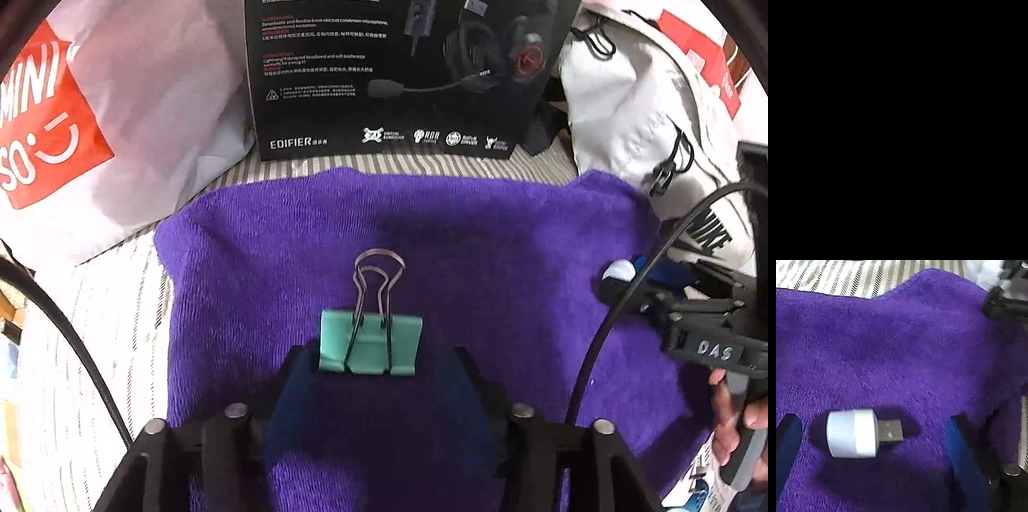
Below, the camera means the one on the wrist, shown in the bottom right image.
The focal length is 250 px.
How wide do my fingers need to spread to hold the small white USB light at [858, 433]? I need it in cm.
2.3 centimetres

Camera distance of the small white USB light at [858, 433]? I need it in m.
0.105 metres

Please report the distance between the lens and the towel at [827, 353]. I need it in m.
0.142 metres

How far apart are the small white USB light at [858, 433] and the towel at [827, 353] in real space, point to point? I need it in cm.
5.4 centimetres

